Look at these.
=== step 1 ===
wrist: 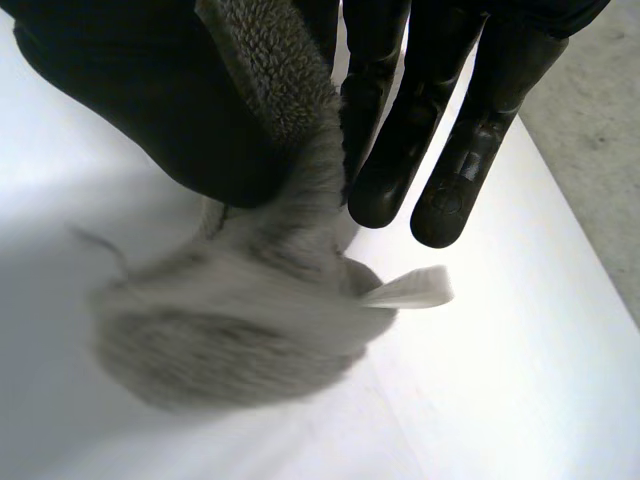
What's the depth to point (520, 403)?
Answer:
About 0.294 m.
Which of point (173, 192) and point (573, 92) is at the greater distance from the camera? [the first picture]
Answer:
Point (573, 92).
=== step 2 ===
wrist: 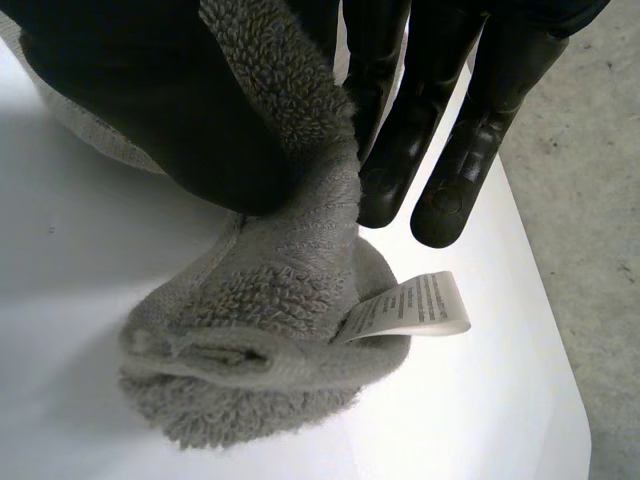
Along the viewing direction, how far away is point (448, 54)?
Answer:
About 0.121 m.
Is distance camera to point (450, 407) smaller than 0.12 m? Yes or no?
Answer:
No.
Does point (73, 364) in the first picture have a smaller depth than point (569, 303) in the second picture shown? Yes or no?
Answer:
Yes.
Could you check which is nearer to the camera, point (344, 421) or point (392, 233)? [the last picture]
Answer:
Point (344, 421).
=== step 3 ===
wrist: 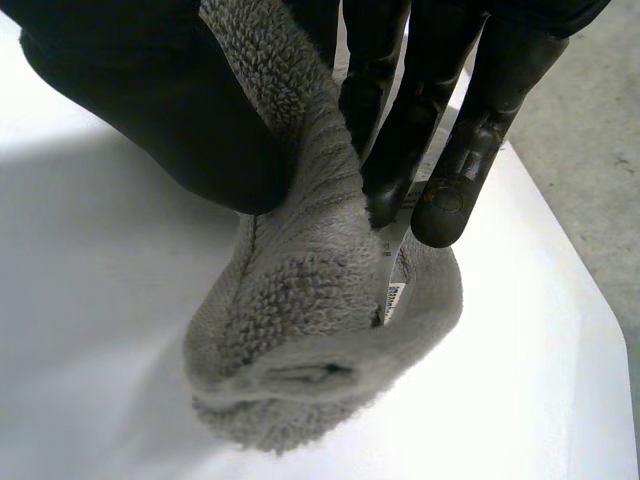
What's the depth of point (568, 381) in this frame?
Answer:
About 0.345 m.
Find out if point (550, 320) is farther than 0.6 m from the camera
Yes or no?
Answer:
No.
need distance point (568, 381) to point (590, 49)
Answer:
About 0.439 m.
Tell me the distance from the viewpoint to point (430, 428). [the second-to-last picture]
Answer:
About 0.248 m.
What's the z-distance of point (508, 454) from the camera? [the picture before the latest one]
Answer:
About 0.329 m.
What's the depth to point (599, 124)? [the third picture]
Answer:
About 0.538 m.
